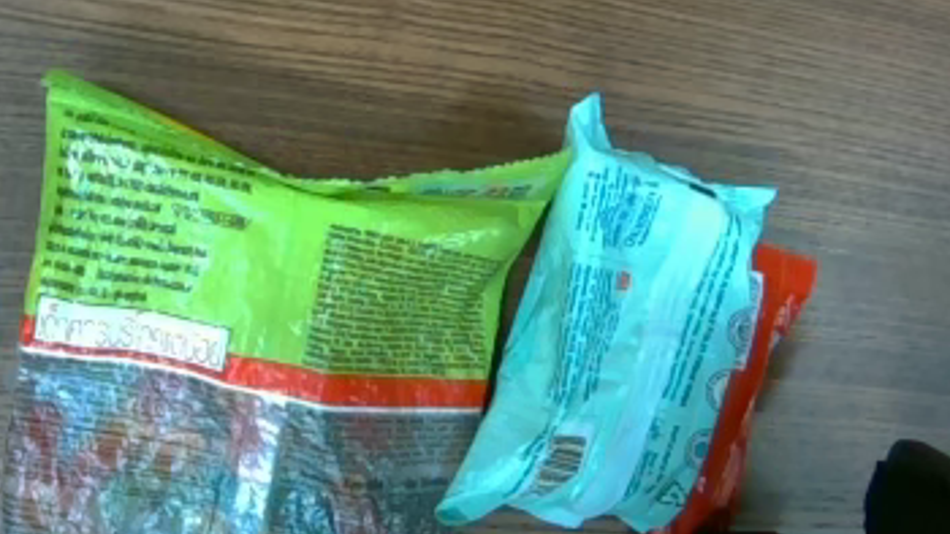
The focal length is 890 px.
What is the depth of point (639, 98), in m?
0.288
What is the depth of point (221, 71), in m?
0.252
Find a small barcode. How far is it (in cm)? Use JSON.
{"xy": [560, 464], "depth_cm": 24.6}
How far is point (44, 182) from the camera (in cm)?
22.6
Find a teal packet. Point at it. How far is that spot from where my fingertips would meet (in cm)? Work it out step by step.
Where the fingertips would meet: at (426, 493), depth ≈ 9.5 cm
Teal packet: at (639, 310), depth ≈ 25.3 cm
Ahead = object depth − fingertip depth = 25.3 − 9.5 = 15.8 cm
Right of the fingertips ≈ 5.9 cm
Down from the fingertips ≈ 0.3 cm
Distance = √(ahead² + right² + down²) = √(15.8² + 5.9² + 0.3²) = 16.9 cm
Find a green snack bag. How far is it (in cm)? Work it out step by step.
Position in the image: (259, 313)
Opposite edges: (19, 369), (471, 433)
Apparent size = √((471 − 19)² + (433 − 369)²) = 457 px
Physical size ≈ 12.2 cm
Depth = focal length × physical size / apparent size = 890 × 12.2 / 457 = 23.8 cm
